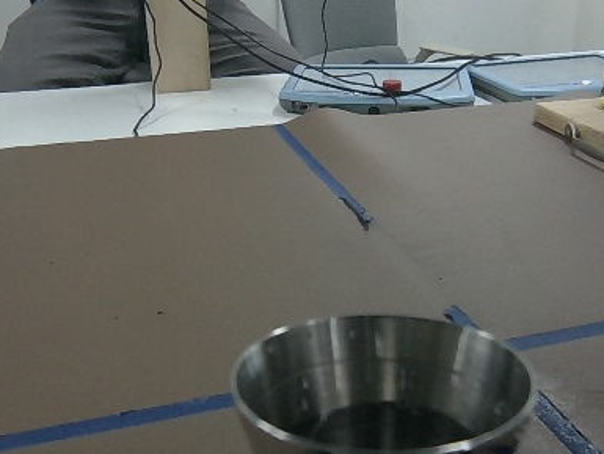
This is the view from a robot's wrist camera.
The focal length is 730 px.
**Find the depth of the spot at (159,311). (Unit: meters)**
0.38 meters.

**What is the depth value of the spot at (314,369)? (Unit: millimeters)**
140 millimeters.

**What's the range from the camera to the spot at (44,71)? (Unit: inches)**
53 inches.

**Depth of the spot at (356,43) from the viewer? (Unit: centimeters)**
224 centimeters.

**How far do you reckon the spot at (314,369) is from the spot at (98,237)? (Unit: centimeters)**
35 centimeters.

